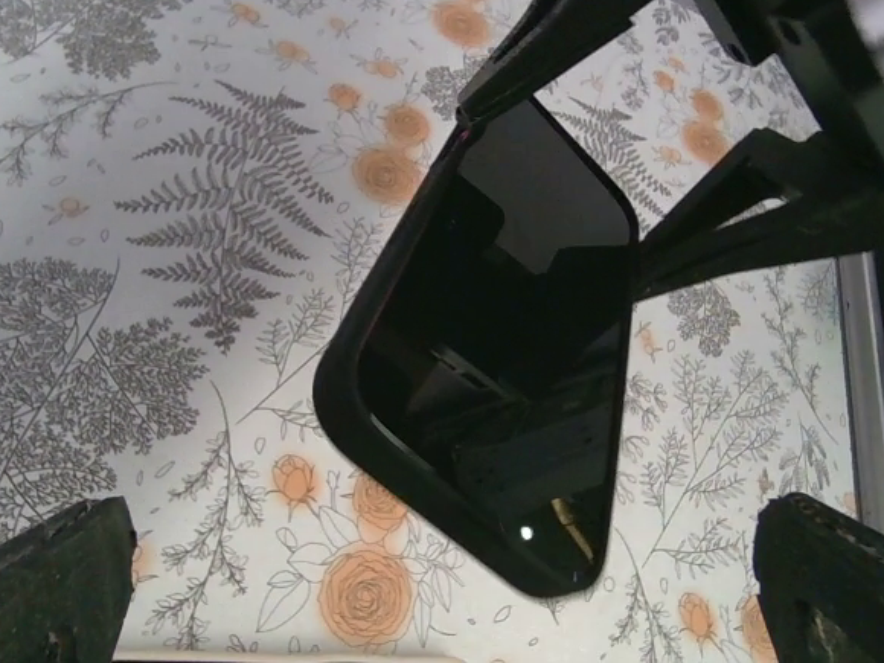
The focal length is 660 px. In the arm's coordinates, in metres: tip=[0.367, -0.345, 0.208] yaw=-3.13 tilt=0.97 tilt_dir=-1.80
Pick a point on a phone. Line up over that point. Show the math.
Phone: pixel (467, 387)
Spot straight below the gripper: (279, 608)
Error right in the image ≈ 0.013 m
Error up in the image ≈ 0.032 m
Image right, in the arm's axes = (cos(yaw), sin(yaw)) = (cos(-3.13), sin(-3.13)) = (-1.000, -0.012)
Image up, in the arm's axes = (-sin(yaw), cos(yaw)) = (0.012, -1.000)
Move = error right × image right + error up × image up = 0.013 × (-1.000, -0.012) + 0.032 × (0.012, -1.000) = (-0.013, -0.032) m
New position = tip + move = (0.367, -0.345) + (-0.013, -0.032) = (0.354, -0.377) m
Length of the move = √((-0.013)² + (-0.032)²) = 0.035 m
Already lined up (within 0.02 m)? 0.035 ≥ 0.02, so no
